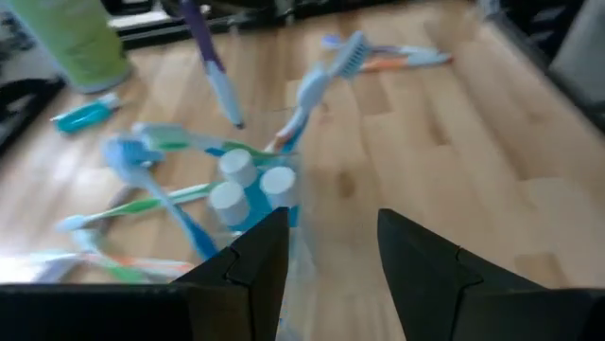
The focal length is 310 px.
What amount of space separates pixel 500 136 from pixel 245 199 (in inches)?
10.85

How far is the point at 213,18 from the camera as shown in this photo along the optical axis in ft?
1.973

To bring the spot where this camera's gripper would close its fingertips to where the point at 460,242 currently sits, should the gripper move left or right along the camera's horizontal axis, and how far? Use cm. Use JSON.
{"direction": "right", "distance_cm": 12.0}

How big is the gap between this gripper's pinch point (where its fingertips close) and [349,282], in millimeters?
157

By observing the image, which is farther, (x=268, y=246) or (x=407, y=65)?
(x=407, y=65)

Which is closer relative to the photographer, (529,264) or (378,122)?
(529,264)

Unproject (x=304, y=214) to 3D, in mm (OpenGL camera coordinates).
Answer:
(0, -40, -297)

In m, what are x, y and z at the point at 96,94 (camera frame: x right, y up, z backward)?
(-0.354, 0.134, -0.518)

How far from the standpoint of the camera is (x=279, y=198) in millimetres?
200

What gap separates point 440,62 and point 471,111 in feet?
0.345

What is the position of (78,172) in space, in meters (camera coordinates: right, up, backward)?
(-0.292, 0.000, -0.393)

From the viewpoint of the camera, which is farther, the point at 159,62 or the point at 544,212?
the point at 159,62

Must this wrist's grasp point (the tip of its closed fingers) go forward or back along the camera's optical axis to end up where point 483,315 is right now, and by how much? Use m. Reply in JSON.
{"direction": "back", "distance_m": 0.058}

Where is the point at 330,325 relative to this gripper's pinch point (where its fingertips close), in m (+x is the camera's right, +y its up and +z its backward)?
(0.009, -0.095, -0.119)

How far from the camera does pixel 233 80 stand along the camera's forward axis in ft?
1.553

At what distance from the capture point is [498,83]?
37.2 cm

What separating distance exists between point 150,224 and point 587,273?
15.01 inches

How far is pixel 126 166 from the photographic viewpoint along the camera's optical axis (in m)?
0.172

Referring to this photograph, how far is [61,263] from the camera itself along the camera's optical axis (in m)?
0.289

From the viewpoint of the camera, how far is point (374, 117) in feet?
1.206

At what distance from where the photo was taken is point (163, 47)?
596 mm

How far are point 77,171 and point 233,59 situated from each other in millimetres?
287

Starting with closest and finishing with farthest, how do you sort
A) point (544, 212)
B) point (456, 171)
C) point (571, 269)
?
point (571, 269), point (544, 212), point (456, 171)

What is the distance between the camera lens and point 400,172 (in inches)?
12.20

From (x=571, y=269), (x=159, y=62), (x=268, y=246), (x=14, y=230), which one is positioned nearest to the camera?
(x=268, y=246)

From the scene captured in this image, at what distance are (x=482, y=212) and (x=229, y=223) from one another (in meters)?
0.216

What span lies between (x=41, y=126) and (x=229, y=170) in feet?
1.500
